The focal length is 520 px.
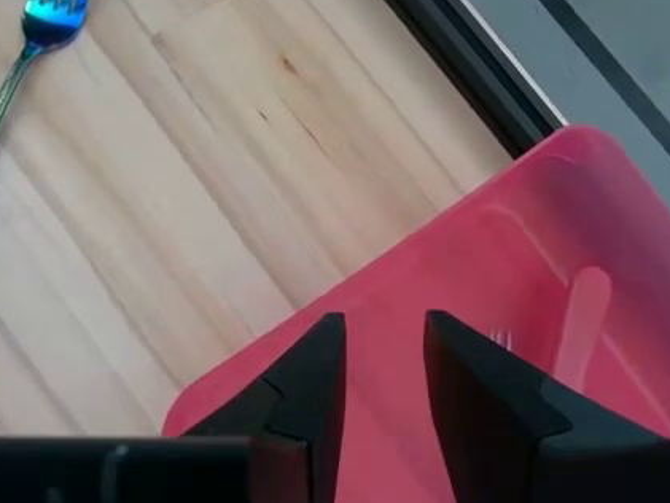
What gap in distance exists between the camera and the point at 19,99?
0.217 meters

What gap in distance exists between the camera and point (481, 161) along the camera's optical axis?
252 millimetres

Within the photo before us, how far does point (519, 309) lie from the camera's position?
0.784 ft

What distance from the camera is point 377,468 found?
213 mm

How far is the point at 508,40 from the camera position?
4.328ft

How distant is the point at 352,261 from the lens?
0.751 ft

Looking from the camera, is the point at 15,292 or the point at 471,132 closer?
the point at 15,292

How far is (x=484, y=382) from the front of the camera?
0.239ft

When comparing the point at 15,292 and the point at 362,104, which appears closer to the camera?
the point at 15,292

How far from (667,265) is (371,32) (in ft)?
0.559

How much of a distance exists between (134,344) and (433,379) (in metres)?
0.146

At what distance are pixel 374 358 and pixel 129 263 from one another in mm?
109

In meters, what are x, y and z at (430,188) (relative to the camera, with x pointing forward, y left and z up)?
(0.244, -0.045, 0.030)

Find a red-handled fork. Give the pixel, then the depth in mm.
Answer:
[572, 327], 225 mm

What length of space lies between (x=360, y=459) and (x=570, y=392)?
0.158 m

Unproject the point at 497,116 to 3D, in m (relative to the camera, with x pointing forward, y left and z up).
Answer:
(0.252, -0.080, 0.066)

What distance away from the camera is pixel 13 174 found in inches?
8.26

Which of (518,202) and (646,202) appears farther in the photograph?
(518,202)
